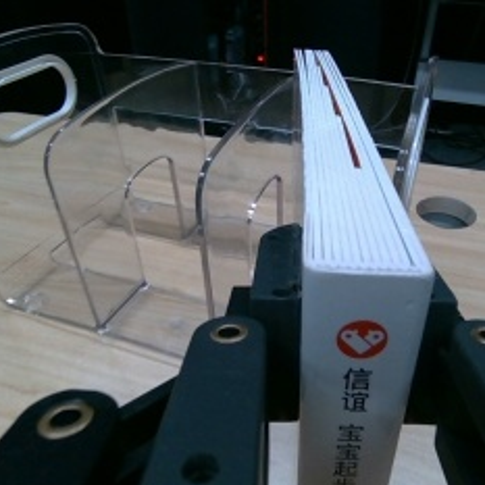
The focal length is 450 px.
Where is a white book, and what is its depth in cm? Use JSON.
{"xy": [367, 263], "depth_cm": 6.7}
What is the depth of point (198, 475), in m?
0.050
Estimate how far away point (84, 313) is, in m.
0.290
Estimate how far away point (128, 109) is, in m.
0.254
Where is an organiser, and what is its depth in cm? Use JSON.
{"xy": [117, 182], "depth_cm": 25.9}
